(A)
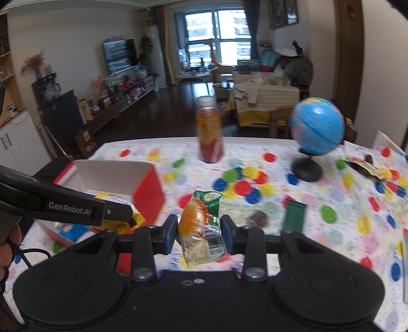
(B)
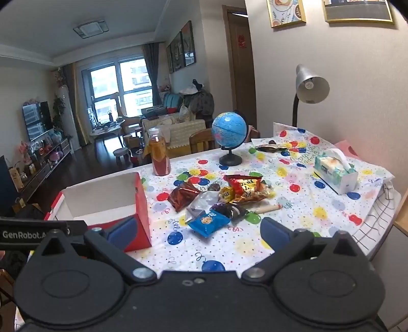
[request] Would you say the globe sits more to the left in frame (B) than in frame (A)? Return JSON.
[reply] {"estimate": "yes"}
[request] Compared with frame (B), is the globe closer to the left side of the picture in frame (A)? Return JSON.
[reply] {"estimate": "no"}
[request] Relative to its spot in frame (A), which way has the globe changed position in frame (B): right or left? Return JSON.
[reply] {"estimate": "left"}
